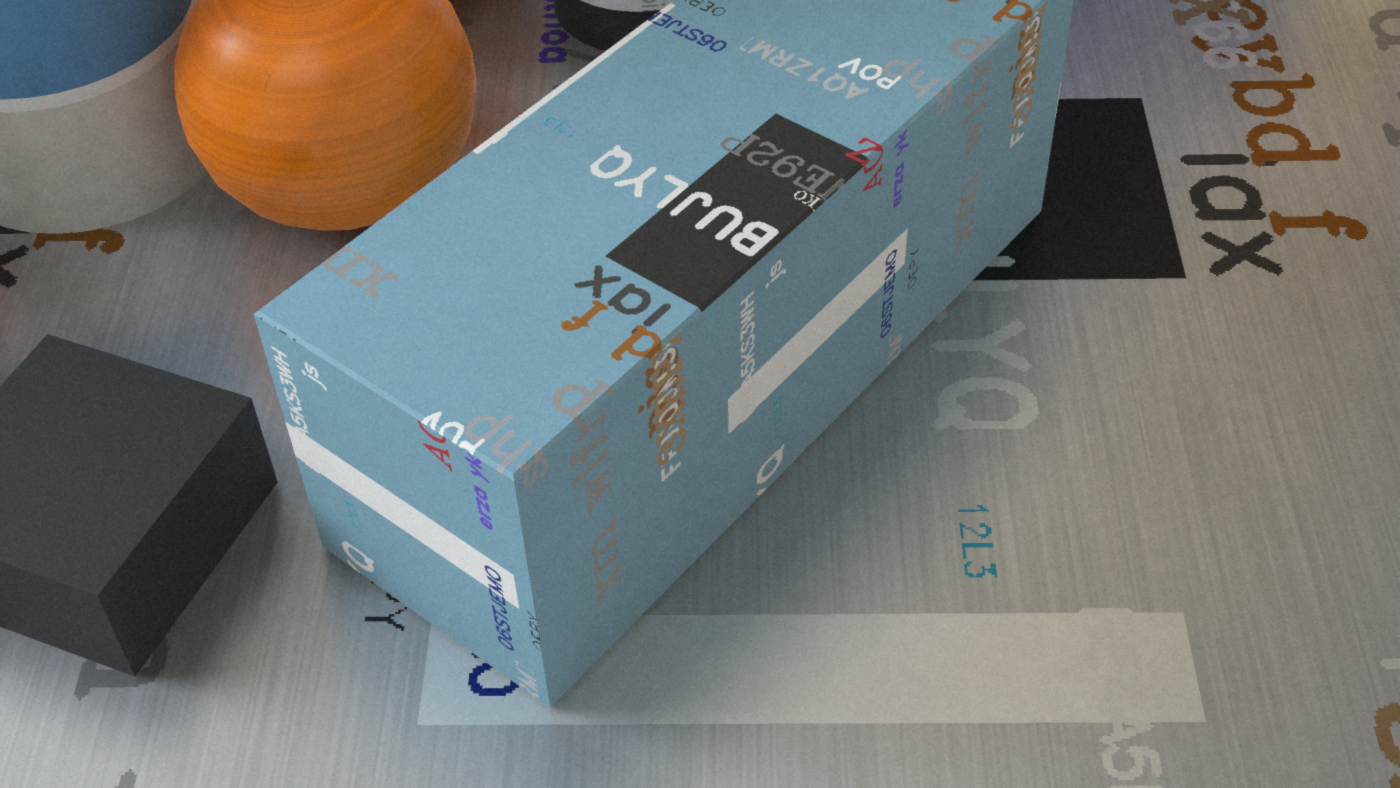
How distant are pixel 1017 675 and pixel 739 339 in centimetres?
9.0

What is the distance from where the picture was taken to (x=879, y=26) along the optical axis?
0.393 metres

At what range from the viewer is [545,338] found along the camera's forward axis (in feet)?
1.085

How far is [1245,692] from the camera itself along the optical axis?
1.185 ft

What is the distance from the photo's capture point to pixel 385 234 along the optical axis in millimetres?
351

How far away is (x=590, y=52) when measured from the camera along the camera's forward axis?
510 mm

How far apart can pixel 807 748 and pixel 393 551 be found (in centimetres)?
9.3

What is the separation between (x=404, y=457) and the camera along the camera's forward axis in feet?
1.092

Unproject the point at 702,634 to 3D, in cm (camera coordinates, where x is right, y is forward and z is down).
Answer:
(0.1, 37.4, 5.0)

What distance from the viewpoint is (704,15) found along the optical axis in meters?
0.397

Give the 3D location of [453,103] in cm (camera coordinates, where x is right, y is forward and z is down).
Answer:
(-6.0, 43.4, -7.1)

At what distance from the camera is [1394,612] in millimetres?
373

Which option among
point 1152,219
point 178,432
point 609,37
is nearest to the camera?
point 178,432

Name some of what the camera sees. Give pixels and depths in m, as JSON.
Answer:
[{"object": "box", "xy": [652, 303], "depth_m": 0.336}]

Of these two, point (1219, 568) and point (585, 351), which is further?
point (1219, 568)

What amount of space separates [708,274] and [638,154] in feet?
0.127

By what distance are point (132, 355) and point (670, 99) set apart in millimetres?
153

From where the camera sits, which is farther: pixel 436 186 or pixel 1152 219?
pixel 1152 219
